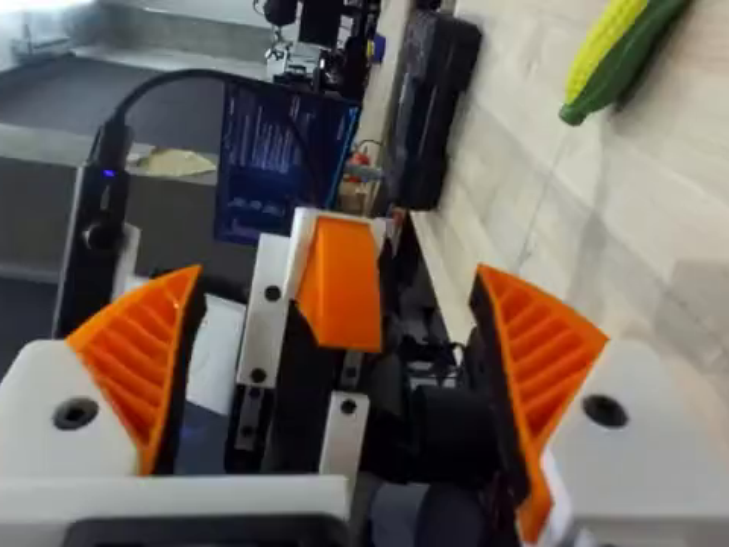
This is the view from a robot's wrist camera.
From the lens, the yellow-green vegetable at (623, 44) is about 29.4 cm away.
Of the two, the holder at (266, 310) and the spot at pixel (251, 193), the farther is the spot at pixel (251, 193).
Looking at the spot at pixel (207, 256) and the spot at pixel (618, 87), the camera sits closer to the spot at pixel (618, 87).
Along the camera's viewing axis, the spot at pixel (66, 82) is 341.1 cm out.
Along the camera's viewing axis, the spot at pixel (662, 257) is 27.3 cm out.
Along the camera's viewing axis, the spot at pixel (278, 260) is 24.9 cm out.
